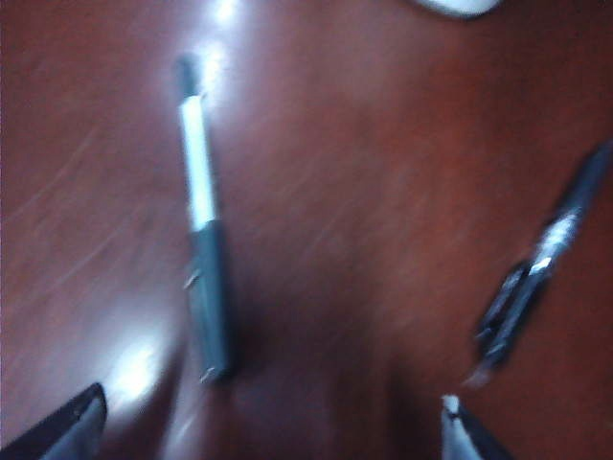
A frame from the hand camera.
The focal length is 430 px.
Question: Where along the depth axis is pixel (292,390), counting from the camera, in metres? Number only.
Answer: 0.170

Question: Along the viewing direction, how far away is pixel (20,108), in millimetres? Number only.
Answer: 181

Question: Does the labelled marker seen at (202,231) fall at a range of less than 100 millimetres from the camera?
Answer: no

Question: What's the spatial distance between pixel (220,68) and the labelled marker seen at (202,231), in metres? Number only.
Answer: 0.082

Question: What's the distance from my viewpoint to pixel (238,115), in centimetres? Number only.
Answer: 19.9

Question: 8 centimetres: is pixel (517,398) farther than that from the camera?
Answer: yes

